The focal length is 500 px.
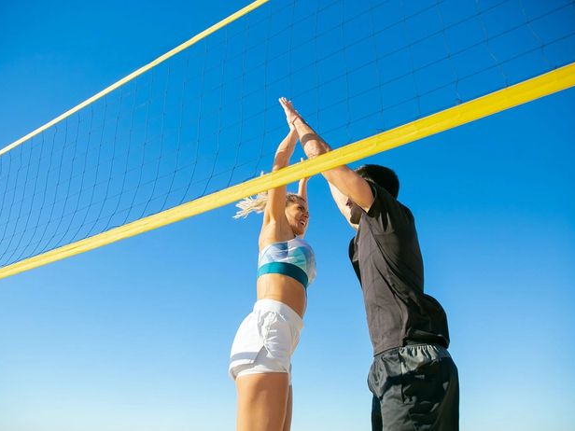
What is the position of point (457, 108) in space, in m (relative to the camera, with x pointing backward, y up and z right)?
(-2.43, 0.51, 0.82)

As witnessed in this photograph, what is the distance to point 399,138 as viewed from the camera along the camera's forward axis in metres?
2.53

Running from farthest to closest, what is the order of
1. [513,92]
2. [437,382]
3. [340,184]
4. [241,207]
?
[241,207]
[513,92]
[340,184]
[437,382]

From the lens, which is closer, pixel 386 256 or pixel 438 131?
pixel 386 256

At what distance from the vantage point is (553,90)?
2.20 meters

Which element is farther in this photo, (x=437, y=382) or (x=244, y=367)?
(x=244, y=367)

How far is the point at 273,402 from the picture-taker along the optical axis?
214 centimetres

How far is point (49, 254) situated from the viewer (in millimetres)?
4388

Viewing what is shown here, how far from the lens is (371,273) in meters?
1.95

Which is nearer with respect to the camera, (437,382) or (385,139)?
(437,382)

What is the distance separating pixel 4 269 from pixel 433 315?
4377mm

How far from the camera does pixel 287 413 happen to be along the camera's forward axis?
2391mm

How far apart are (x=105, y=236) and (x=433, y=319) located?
2.97m

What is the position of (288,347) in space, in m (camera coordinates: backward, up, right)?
(-2.31, -0.60, 0.01)

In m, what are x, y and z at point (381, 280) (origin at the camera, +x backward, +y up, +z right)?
(-1.90, -0.24, 0.35)

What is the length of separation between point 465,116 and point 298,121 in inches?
32.7

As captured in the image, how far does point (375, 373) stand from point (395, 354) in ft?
0.37

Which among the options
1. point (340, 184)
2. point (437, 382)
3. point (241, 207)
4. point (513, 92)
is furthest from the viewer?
point (241, 207)

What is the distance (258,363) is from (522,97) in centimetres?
167

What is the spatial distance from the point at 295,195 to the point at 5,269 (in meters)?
3.25

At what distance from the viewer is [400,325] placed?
1788mm

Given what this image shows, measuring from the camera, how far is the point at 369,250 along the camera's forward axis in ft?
6.53

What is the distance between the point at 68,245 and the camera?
430 cm
